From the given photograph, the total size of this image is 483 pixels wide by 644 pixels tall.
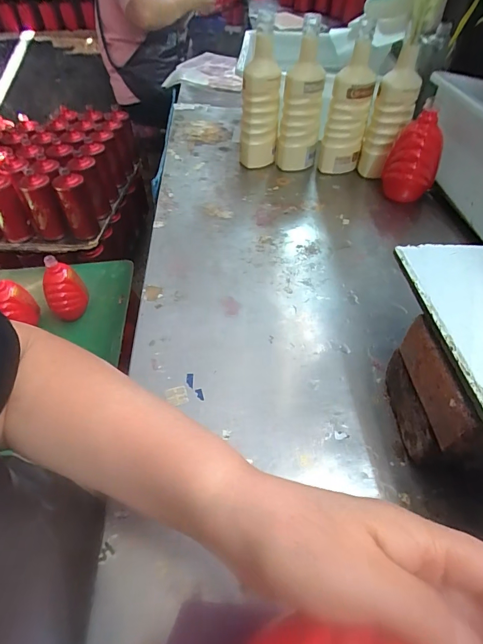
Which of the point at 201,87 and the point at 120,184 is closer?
the point at 201,87

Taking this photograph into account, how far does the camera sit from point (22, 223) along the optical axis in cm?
111.3

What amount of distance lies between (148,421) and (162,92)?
1.384 m

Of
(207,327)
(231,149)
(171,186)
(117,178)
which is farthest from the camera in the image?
(117,178)

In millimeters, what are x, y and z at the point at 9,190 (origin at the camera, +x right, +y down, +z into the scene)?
(-656, -373, 1049)

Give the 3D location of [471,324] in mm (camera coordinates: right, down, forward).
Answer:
(200, 2, 323)

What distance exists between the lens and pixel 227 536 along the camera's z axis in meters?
0.184

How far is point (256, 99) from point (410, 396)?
0.597 metres

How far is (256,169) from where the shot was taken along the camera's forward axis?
0.810 m

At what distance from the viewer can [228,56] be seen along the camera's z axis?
114.6 centimetres

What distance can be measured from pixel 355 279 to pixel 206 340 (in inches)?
9.71

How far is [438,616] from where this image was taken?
0.154 meters

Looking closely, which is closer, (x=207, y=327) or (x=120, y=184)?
(x=207, y=327)

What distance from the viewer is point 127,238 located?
1458 millimetres

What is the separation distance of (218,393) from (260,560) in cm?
25.0

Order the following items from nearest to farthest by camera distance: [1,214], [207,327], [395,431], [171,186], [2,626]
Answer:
[2,626] → [395,431] → [207,327] → [171,186] → [1,214]

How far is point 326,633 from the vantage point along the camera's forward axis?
0.170 metres

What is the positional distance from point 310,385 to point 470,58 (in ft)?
2.761

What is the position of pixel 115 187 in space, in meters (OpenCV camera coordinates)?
(-0.451, -0.478, 1.324)

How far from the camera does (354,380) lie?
0.432 meters

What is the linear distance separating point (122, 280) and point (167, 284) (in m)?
0.610

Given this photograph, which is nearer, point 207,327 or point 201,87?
point 207,327

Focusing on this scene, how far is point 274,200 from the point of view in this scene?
720mm
